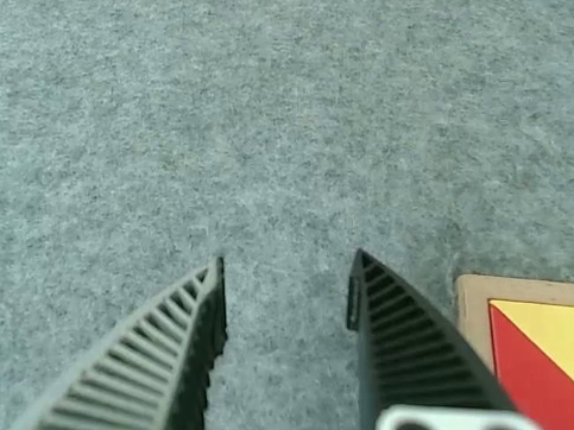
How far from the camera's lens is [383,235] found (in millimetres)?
214

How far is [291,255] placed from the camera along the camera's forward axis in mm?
211

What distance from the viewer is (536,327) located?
191 mm

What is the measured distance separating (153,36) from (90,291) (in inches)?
5.03

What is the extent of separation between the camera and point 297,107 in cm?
24.0

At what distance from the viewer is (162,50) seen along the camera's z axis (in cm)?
25.4

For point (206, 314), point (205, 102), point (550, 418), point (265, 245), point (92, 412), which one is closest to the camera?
point (92, 412)

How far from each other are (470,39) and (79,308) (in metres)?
0.209

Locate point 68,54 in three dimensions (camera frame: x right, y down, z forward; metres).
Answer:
(-0.105, -0.077, 0.255)

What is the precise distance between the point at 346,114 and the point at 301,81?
27 mm

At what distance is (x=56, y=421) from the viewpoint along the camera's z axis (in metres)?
0.083

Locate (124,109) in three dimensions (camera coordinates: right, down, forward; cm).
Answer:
(-7.4, -4.8, 24.1)

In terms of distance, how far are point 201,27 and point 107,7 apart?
50 mm

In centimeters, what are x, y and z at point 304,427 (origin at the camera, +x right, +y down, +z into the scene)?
(0.6, 7.2, 18.7)

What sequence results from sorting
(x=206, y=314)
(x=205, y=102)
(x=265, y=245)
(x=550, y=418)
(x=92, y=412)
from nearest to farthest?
(x=92, y=412) < (x=206, y=314) < (x=550, y=418) < (x=265, y=245) < (x=205, y=102)

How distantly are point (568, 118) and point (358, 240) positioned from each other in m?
0.111

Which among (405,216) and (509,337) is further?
(405,216)

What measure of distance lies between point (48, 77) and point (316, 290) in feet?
0.526

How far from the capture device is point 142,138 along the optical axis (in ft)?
0.770

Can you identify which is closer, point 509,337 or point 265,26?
point 509,337

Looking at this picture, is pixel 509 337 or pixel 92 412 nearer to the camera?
pixel 92 412

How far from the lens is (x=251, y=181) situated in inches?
8.86

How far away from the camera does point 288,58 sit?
251mm
